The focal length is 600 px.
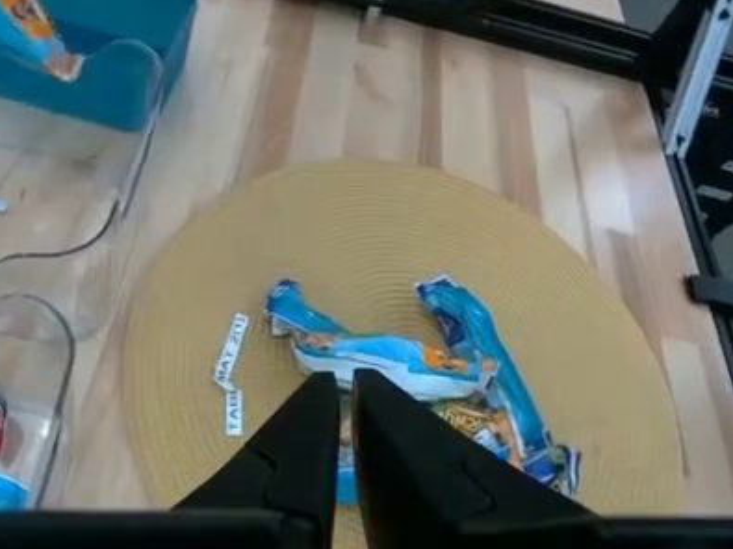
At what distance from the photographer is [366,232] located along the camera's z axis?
0.463m

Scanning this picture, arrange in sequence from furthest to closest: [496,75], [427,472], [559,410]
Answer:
1. [496,75]
2. [559,410]
3. [427,472]

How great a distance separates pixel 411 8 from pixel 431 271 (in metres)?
0.325

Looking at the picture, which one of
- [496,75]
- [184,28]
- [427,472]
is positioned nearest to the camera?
[427,472]

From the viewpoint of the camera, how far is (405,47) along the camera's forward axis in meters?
0.618

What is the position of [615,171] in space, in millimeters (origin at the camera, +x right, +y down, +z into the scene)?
(229, -95, 593)

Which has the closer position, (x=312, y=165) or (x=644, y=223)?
(x=312, y=165)

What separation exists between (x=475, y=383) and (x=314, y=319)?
4.12 inches

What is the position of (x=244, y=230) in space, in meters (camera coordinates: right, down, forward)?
(-0.090, -0.032, 0.431)

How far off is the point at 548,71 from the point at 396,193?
0.276 m

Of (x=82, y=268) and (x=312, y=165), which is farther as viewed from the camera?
(x=312, y=165)

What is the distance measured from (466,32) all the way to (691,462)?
1.504ft

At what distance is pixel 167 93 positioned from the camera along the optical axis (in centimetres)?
48.4

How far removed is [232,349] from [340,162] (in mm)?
196

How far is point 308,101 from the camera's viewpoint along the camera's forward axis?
534 millimetres

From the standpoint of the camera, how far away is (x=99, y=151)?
438 millimetres

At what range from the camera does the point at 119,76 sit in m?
0.396

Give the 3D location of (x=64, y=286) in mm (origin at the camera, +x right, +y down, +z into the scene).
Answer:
(-195, 8, 368)

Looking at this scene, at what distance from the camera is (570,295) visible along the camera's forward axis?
0.484 metres

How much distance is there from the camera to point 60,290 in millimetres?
365

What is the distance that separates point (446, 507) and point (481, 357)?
338 millimetres

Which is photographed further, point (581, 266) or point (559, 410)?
point (581, 266)

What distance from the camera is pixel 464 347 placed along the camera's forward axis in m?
0.403
